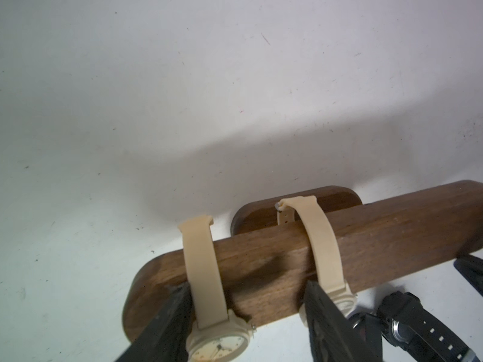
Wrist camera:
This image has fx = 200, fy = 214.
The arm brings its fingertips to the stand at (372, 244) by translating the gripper 7 centimeters to the right, 1 centimeter up and 2 centimeters forward.
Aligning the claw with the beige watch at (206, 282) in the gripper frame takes 2 centimeters to the left and 1 centimeter up.
